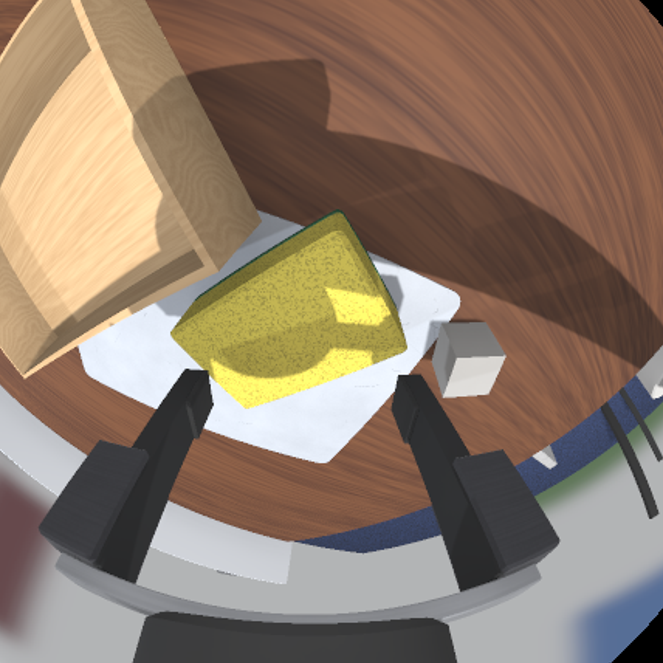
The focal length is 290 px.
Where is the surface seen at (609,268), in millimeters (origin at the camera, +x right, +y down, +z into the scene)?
(194, -39, 130)

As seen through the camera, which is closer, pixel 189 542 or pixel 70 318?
pixel 70 318

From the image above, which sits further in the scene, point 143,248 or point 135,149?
point 143,248

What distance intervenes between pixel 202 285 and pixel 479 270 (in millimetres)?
153

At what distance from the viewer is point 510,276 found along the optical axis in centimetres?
14.0

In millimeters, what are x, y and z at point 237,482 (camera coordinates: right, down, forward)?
(-113, 192, 315)

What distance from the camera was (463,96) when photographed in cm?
8.8

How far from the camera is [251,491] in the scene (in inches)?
13.06

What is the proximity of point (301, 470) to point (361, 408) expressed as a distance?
0.125m

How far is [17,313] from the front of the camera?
137 millimetres

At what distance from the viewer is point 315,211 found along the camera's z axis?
125 mm

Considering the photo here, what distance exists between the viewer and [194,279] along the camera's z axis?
3.26 inches

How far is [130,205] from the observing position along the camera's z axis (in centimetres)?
11.5

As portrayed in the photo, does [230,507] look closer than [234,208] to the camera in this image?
No

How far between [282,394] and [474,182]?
14.2cm

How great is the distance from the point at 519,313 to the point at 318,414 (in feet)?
0.518

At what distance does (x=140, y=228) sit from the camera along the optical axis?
123mm
